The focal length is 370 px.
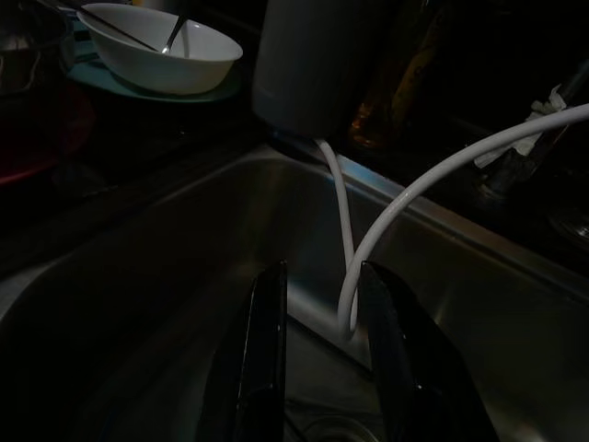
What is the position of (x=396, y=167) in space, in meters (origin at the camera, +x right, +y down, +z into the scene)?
(0.118, -0.057, 0.434)

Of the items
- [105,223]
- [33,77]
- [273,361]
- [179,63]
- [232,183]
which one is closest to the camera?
[273,361]

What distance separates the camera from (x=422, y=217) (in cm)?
41.2

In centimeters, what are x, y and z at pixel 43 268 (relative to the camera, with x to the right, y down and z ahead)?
(-15.1, 3.1, 22.4)

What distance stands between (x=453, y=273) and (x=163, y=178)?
0.318 m

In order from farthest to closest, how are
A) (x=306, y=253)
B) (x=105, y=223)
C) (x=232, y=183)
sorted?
(x=306, y=253)
(x=232, y=183)
(x=105, y=223)

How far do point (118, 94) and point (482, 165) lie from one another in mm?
387

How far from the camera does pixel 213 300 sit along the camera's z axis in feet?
1.529

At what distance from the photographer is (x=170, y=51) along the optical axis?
1.382 feet

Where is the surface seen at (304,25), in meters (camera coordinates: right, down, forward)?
(0.008, -0.179, 0.349)

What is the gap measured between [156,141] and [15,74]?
12.3cm

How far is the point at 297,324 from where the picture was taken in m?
0.503

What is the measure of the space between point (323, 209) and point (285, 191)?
5.0cm

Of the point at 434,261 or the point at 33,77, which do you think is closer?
the point at 33,77

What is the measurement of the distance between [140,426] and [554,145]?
18.88 inches

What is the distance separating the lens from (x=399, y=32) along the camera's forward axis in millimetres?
369

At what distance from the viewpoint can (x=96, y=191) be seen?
22.7cm

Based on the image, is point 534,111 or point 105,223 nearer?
point 105,223

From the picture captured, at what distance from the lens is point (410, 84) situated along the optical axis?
15.83 inches

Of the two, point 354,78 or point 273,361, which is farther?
point 354,78

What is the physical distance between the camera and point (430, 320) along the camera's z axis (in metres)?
0.083

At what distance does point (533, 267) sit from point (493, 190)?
0.095m

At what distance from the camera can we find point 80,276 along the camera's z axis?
0.836 feet
